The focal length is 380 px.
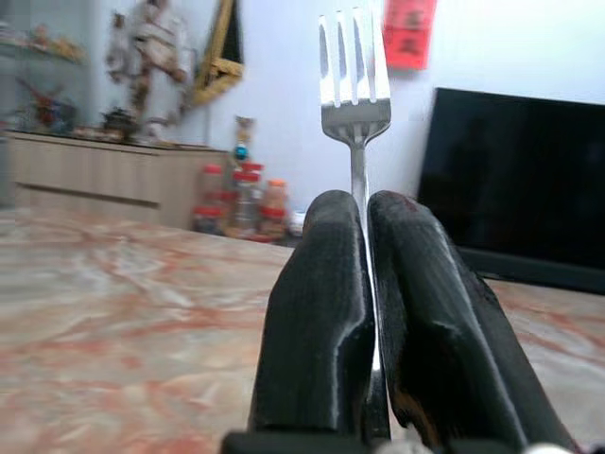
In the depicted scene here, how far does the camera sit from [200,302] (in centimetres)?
52.6

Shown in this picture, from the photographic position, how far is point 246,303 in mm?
543

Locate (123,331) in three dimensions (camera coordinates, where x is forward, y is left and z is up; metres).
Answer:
(0.426, 0.200, -0.123)

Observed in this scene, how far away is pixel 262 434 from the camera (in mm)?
53

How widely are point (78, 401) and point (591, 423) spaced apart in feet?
1.55

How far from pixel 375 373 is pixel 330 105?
0.272 feet

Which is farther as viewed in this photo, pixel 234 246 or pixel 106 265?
pixel 234 246

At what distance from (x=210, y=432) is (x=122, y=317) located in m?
0.22

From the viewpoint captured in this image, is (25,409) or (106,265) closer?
(25,409)

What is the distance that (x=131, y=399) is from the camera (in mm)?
321

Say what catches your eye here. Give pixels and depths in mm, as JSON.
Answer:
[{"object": "fork", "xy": [356, 113], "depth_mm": 120}]

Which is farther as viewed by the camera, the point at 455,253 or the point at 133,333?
the point at 133,333

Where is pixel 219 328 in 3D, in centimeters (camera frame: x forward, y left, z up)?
(46.2, 9.9, -13.0)

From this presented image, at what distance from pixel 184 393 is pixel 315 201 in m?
0.31

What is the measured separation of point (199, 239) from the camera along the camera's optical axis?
88.8 cm

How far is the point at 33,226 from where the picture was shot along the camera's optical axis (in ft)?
2.78

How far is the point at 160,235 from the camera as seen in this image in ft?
2.91

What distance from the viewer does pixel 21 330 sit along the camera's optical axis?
0.40 metres
